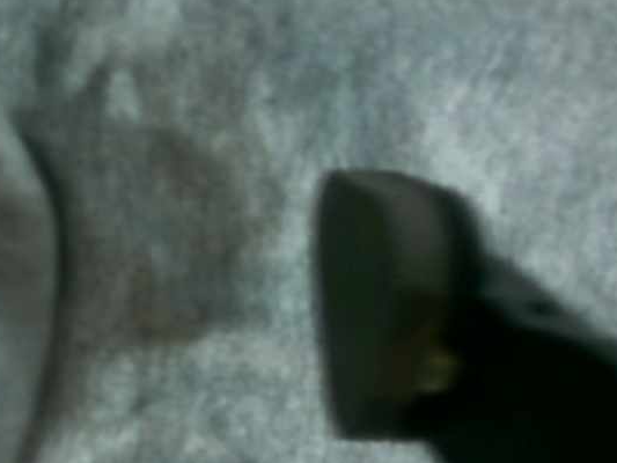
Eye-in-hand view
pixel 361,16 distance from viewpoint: 0.132 m
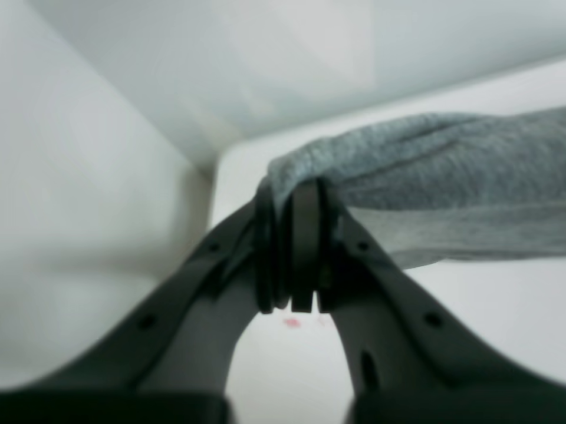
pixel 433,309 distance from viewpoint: 0.063 m
